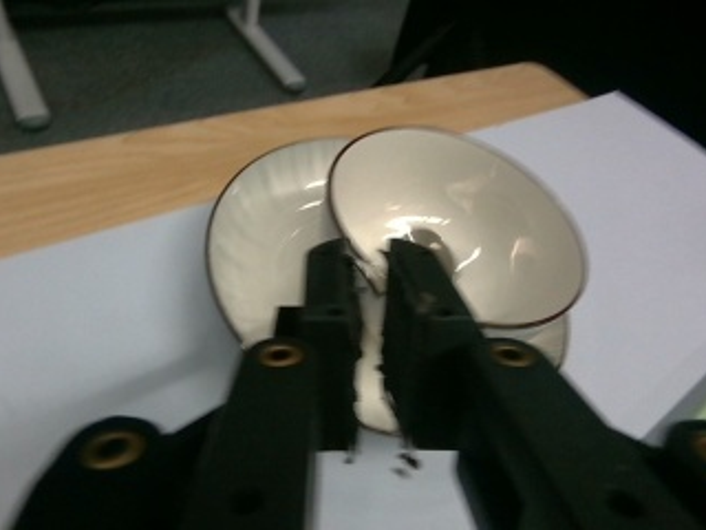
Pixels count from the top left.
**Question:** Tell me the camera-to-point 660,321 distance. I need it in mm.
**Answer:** approximately 311 millimeters

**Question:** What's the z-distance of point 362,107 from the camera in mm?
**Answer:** approximately 415 millimeters

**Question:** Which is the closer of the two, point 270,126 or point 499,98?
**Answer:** point 270,126

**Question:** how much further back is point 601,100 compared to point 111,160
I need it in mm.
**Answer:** approximately 205 millimeters

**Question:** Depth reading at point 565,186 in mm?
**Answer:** approximately 382 millimeters

